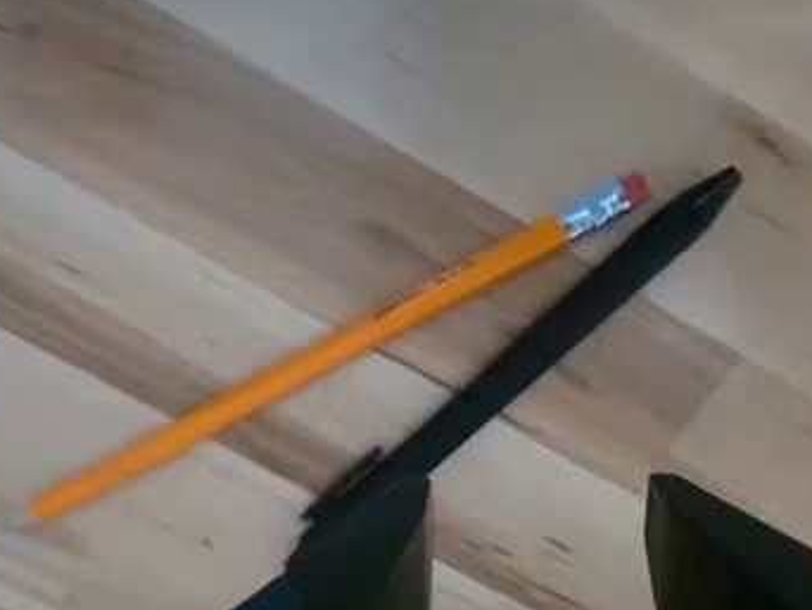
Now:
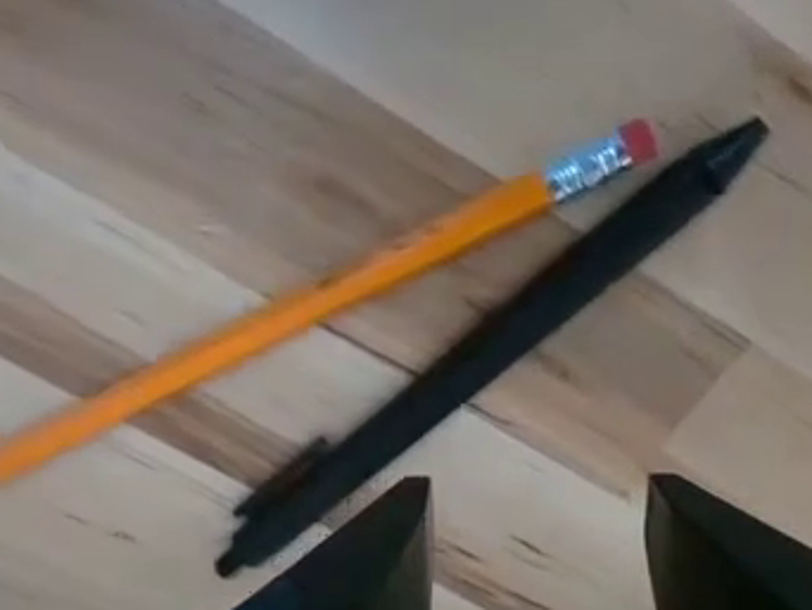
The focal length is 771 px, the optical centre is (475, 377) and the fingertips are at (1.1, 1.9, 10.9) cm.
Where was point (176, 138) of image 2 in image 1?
[257, 197]
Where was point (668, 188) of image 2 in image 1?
[662, 225]
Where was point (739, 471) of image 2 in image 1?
[740, 470]
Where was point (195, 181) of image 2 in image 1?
[273, 231]
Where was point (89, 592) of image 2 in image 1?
[171, 594]
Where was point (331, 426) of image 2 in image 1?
[384, 437]
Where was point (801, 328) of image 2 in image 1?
[783, 341]
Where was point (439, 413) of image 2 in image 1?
[477, 423]
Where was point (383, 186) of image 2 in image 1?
[426, 230]
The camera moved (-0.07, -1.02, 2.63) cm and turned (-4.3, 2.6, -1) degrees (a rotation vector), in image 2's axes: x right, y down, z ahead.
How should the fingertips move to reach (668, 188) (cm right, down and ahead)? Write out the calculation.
Same point in image 1: (662, 225)
Lens distortion: small
Corrected for the turn = (662, 225) rotated by (4.3, -2.6, 1) degrees = (631, 169)
Disparity in x = 631 - 668 = -37 px
Pixels from centre = 631 - 475 = 156 px
Depth = (focal length · move right - pixels from centre · move ahead) / disparity = (771 · (-0.07) - 156 · 2.63) / (-37) = (-53.97 - 410.28) / (-37) = -464.25 / (-37) = 12.5 cm
Right of the camera = (x - centre x) · depth / focal length = (668 - 475) · 12.5 / 771 = 3.1 cm
Down from the camera = (y - centre y) · depth / focal length = (188 - 377) · 12.5 / 771 = -3.1 cm
Offset = (right, down, depth) - fingertips = (3.1, -3.1, 12.5) - (1.1, 1.9, 10.9) = (2.0, -5.0, 1.6) cm
Would the fingertips close on that exact spot? no
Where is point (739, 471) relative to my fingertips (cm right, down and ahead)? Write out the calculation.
Same point in image 1: (740, 470)
Lens distortion: small
Corrected for the turn = (740, 470) rotated by (4.3, -2.6, 1) degrees = (699, 415)
Disparity in y = 415 - 471 = -56 px
Pixels from centre = 415 - 377 = 38 px
Depth = (focal length · move down - pixels from centre · move ahead) / disparity = (771 · (-1.02) - 38 · 2.63) / (-56) = (-786.42 - 99.94) / (-56) = -886.36 / (-56) = 15.8 cm
Right of the camera = (x - centre x) · depth / focal length = (739 - 475) · 15.8 / 771 = 5.4 cm
Down from the camera = (y - centre y) · depth / focal length = (471 - 377) · 15.8 / 771 = 1.9 cm
Offset = (right, down, depth) - fingertips = (5.4, 1.9, 15.8) - (1.1, 1.9, 10.9) = (4.3, 0.0, 4.9) cm
Would the fingertips close on that exact spot? no
